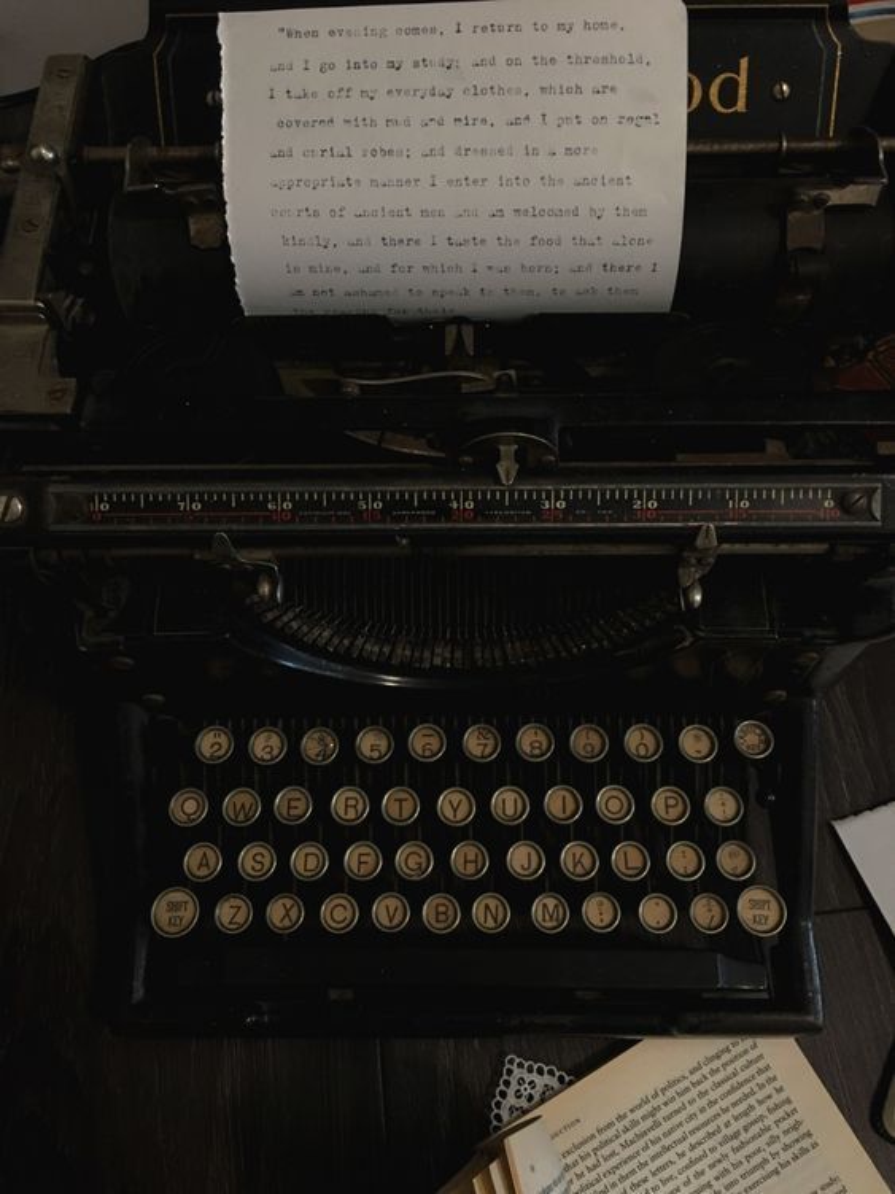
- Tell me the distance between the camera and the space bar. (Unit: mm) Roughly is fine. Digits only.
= 599
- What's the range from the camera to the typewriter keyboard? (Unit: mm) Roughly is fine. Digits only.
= 607
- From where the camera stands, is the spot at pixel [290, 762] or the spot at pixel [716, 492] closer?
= spot at pixel [716, 492]
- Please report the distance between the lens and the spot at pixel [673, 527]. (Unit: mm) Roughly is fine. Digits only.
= 517
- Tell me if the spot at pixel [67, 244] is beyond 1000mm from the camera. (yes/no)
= no
